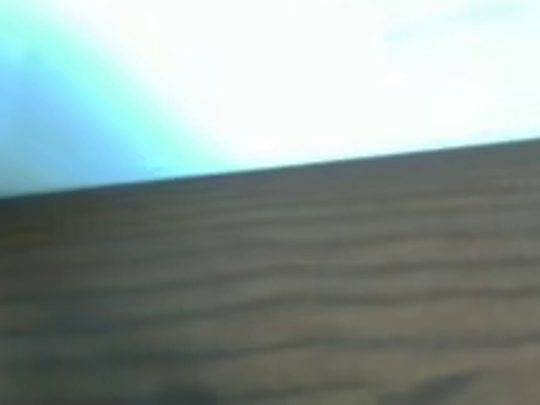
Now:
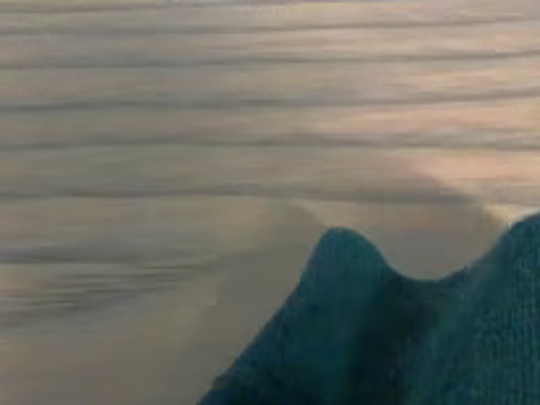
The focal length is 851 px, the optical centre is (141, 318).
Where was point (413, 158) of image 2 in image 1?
[118, 371]
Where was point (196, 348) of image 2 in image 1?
out of view
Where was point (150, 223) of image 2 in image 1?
out of view
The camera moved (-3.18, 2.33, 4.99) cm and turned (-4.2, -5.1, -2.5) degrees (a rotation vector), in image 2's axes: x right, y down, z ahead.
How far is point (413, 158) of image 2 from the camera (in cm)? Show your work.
Same point in image 1: (118, 371)
Lens distortion: small
With the camera's turn undone = (118, 371) rotated by (4.2, 5.1, 2.5) degrees = (193, 309)
Shift in x = 193 − 413 = -220 px
Pixels from centre = 193 − 141 = 52 px
Depth = (focal length × move right − pixels from centre × move ahead) ÷ shift = (851 × (-3.18) − 52 × 4.99) ÷ (-220) = (-2706.18 − 259.48) ÷ (-220) = -2965.66 ÷ (-220) = 13.5 cm
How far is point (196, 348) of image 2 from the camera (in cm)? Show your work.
Same point in image 1: out of view, so can't triangulate
Depth ≈ 11.6 cm
